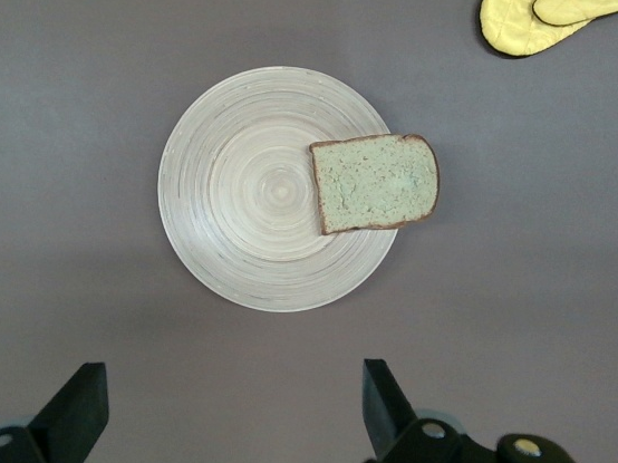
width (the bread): 13.9cm
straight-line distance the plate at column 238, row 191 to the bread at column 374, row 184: 17.1cm
